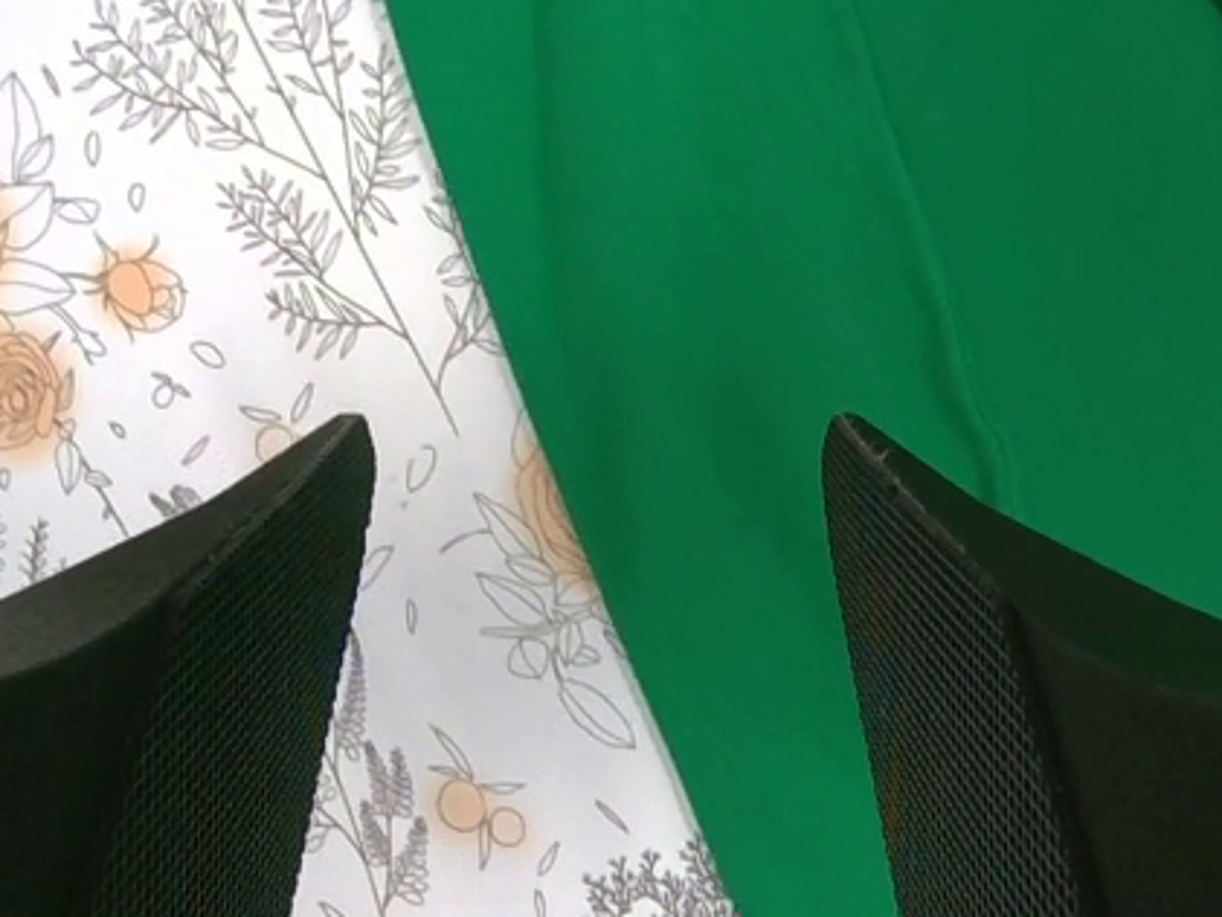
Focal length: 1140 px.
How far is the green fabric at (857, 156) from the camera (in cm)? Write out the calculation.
Real size: about 16.2 cm
Edges: (498, 310), (1211, 6)
Size in pixels = sqrt((1211 - 498)^2 + (310 - 6)^2) = 775 px
Distance = focal length * real size / size in pixels = 1140 * 16.2 / 775 = 23.8 cm
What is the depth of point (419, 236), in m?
0.251
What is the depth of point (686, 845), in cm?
24.4
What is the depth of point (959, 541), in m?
0.100
